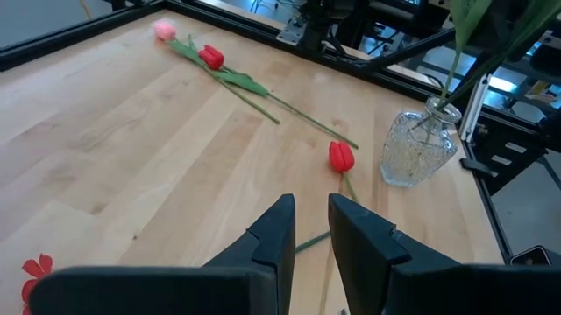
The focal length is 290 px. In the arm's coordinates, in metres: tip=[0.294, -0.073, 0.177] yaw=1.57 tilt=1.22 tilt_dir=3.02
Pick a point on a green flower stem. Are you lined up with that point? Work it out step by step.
Green flower stem: at (299, 112)
Spot straight below the gripper: below the image
Gap right in the image ≈ 0.070 m
Gap up in the image ≈ 0.362 m
Image right, in the arm's axes = (cos(yaw), sin(yaw)) = (cos(1.57), sin(1.57)) = (0.001, 1.000)
Image up, in the arm's axes = (-sin(yaw), cos(yaw)) = (-1.000, 0.001)
Move = gap right × image right + gap up × image up = 0.070 × (0.001, 1.000) + 0.362 × (-1.000, 0.001) = (-0.362, 0.070) m
New position = tip + move = (0.294, -0.073) + (-0.362, 0.070) = (-0.068, -0.003) m
Length of the move = √((-0.362)² + 0.070²) = 0.369 m
Lined up (within 0.02 m)? 0.369 ≥ 0.02, so no
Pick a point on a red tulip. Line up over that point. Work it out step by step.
Red tulip: at (342, 157)
Spot straight below the gripper: below the image
Gap right in the image ≈ 0.120 m
Gap up in the image ≈ 0.232 m
Image right, in the arm's axes = (cos(yaw), sin(yaw)) = (cos(1.57), sin(1.57)) = (0.001, 1.000)
Image up, in the arm's axes = (-sin(yaw), cos(yaw)) = (-1.000, 0.001)
Move = gap right × image right + gap up × image up = 0.120 × (0.001, 1.000) + 0.232 × (-1.000, 0.001) = (-0.232, 0.120) m
New position = tip + move = (0.294, -0.073) + (-0.232, 0.120) = (0.062, 0.047) m
Length of the move = √((-0.232)² + 0.120²) = 0.261 m
Lined up before the move (within 0.02 m)? 0.261 ≥ 0.02, so no
